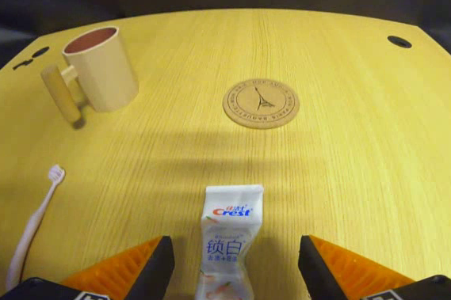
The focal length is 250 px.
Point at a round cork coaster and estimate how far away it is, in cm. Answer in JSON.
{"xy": [259, 102], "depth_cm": 31.2}
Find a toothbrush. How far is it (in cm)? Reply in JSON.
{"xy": [55, 175], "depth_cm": 23.3}
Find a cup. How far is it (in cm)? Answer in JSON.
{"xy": [93, 52], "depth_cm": 24.9}
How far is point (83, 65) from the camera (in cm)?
25.6
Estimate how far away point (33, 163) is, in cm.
25.8
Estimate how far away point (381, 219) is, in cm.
19.0
